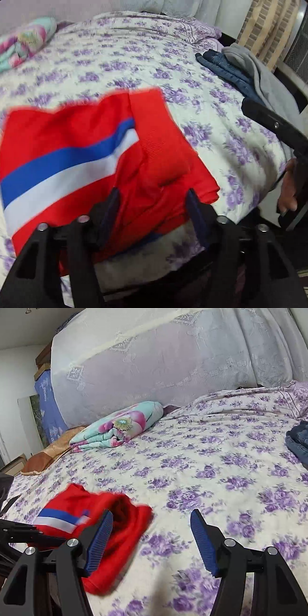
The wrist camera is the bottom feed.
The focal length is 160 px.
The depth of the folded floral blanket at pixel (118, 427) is 627 millimeters.
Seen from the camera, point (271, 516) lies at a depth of 158 millimeters.
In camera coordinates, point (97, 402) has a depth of 1051 millimeters.
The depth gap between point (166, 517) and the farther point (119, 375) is 683 millimeters.
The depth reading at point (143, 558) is 162 millimeters.
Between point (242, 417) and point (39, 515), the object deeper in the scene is point (242, 417).
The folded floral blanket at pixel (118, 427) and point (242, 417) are 527 millimeters apart.
